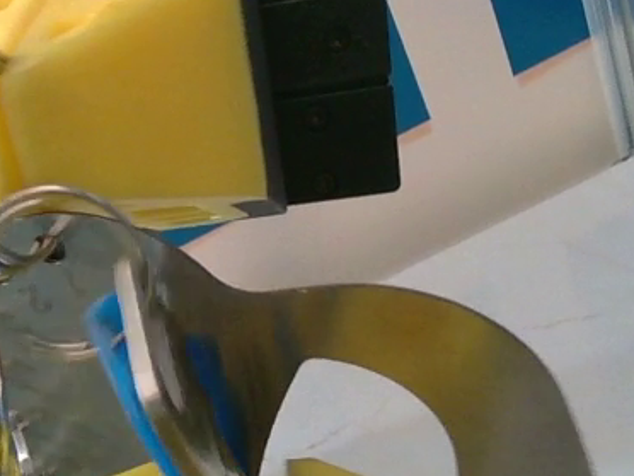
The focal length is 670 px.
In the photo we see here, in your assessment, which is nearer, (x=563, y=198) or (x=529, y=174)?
(x=563, y=198)

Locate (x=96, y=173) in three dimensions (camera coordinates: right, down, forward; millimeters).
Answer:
(-26, -8, 75)

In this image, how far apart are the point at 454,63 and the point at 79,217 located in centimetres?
77.3

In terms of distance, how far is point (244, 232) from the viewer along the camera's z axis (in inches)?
32.22

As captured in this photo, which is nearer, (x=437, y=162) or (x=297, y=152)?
(x=297, y=152)

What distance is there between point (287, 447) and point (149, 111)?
608 millimetres

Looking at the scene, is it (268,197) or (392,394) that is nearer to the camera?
(268,197)

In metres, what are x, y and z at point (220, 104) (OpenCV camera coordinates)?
(-0.013, -0.017, 0.087)

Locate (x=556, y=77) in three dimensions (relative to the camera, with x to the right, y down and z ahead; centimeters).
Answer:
(28.3, -19.1, 83.8)

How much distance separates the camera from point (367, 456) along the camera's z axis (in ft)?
1.977

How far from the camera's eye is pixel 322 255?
85.7 centimetres

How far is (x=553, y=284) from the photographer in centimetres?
69.9

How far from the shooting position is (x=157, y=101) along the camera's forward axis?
80mm

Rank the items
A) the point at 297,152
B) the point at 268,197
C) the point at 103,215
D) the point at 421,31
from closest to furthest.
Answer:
the point at 103,215
the point at 268,197
the point at 297,152
the point at 421,31

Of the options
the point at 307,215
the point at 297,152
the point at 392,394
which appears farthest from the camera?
the point at 307,215

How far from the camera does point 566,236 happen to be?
75.3 centimetres

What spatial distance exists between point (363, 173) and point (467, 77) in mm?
703

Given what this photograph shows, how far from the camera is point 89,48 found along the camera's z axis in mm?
73

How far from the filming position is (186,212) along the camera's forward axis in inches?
3.44

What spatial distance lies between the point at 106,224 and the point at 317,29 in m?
0.080

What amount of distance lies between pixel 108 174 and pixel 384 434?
57.8cm

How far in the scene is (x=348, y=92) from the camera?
145mm

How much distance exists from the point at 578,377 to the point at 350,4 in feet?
1.716
